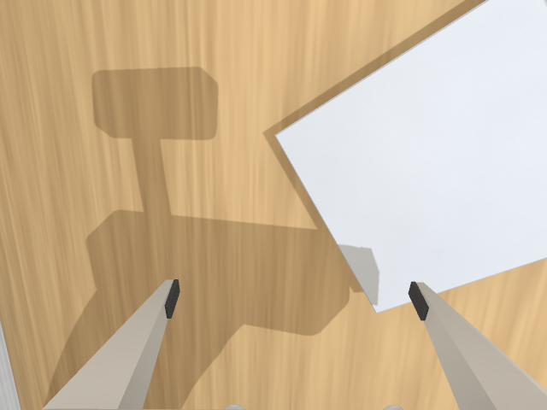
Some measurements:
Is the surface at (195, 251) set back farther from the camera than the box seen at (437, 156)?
Yes
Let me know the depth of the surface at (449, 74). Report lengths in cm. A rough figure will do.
15
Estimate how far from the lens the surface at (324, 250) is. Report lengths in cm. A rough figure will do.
21
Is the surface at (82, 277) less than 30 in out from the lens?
Yes
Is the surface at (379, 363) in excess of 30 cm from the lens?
No
